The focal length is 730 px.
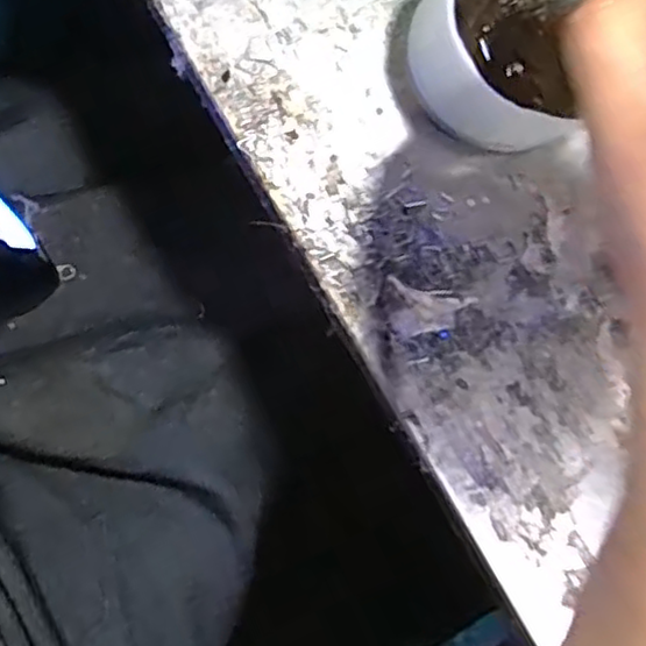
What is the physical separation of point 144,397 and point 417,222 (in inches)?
8.39

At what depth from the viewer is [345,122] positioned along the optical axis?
0.349 metres

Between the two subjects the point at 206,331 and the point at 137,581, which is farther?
the point at 206,331

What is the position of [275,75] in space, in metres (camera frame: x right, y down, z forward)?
(-0.022, -0.119, 0.340)

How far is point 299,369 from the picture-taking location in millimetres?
535

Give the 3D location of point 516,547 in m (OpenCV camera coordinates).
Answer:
(0.078, 0.092, 0.372)

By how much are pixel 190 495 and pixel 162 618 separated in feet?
0.230

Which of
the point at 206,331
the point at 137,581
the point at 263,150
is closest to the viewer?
the point at 263,150

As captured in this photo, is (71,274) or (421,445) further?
(71,274)

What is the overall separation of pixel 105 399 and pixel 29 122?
0.740 feet

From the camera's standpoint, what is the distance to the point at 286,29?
0.341 m

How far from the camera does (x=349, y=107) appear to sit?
350mm

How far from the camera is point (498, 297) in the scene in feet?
1.200

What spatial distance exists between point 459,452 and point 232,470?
19.4cm

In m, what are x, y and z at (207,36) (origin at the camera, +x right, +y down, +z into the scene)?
(-0.054, -0.138, 0.332)

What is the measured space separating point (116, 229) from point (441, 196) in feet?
0.883

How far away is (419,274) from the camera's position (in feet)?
1.171

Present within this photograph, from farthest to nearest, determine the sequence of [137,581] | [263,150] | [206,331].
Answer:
[206,331] > [137,581] > [263,150]

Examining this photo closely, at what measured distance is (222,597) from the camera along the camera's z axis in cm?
50.4

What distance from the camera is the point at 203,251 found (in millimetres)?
549

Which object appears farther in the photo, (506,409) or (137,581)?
(137,581)

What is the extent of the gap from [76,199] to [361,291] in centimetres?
26.8

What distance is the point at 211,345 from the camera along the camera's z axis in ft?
1.701
